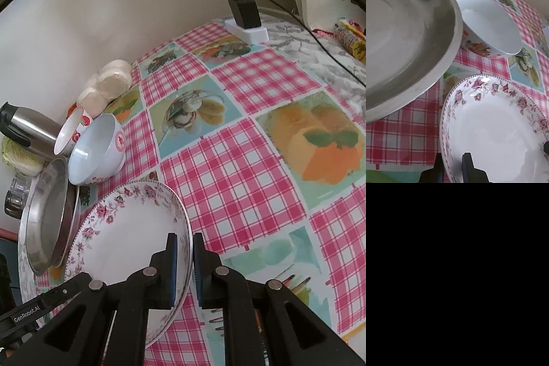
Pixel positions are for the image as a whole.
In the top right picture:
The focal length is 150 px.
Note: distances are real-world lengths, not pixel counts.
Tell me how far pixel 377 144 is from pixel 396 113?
0.119 ft

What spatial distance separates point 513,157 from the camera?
6.59 inches

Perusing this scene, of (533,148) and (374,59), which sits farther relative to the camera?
(533,148)

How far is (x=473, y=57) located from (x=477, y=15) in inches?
2.66

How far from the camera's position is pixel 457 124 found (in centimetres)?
14.5

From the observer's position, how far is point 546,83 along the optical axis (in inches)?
12.53

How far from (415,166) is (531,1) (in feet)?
2.357

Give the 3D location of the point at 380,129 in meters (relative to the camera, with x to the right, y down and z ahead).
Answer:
(-0.072, 0.033, 0.126)

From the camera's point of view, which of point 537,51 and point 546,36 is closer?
point 537,51

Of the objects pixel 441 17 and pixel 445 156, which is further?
pixel 441 17

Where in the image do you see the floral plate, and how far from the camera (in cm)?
(498,136), 17.4 cm

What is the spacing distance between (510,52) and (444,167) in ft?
0.515

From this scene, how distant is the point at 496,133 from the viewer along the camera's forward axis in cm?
17.3

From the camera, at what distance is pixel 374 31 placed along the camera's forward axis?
4.93 inches

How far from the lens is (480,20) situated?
213 mm

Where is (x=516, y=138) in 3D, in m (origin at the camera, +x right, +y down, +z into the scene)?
(0.080, 0.060, 0.187)

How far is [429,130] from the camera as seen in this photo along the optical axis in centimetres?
14.9

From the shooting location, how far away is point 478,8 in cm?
21.1
